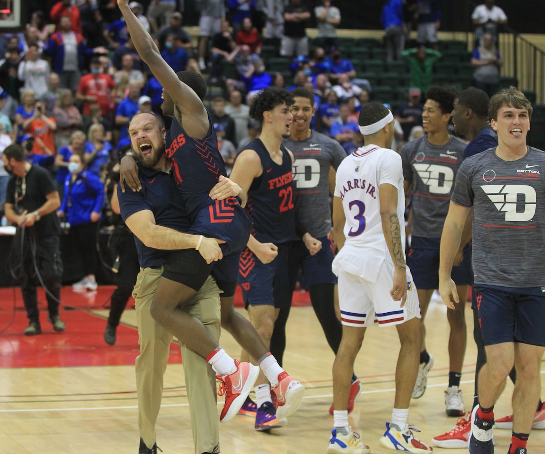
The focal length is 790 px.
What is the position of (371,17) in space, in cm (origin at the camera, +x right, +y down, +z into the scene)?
(256, -540, 2031)

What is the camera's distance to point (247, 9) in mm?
17609

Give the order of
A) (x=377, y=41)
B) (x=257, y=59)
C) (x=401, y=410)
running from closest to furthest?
(x=401, y=410) → (x=257, y=59) → (x=377, y=41)

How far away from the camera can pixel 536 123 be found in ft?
57.2

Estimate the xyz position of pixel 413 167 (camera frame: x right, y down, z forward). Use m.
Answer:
(1.10, -0.46, 6.15)

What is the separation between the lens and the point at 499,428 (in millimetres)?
5551

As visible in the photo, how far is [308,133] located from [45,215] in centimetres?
394

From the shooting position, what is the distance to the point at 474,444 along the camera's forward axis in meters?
4.52

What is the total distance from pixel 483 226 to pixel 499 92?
0.83m

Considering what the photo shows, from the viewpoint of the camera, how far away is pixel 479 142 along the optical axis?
537 centimetres

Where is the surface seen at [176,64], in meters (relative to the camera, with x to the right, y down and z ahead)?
(-1.89, -3.21, 15.61)

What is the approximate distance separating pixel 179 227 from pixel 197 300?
1.40 feet

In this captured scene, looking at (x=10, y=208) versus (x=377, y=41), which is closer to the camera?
(x=10, y=208)

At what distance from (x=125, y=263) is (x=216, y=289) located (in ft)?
12.5

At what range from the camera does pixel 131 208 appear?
14.3 ft

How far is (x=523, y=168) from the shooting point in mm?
4379

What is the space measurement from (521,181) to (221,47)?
13.4 metres

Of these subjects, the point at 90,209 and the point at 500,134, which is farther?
the point at 90,209

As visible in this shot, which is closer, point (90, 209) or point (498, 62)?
point (90, 209)

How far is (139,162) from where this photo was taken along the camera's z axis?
4488 millimetres

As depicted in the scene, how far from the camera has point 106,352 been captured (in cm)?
802

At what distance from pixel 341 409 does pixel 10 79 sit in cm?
1167

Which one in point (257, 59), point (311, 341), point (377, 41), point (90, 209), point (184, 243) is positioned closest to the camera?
point (184, 243)
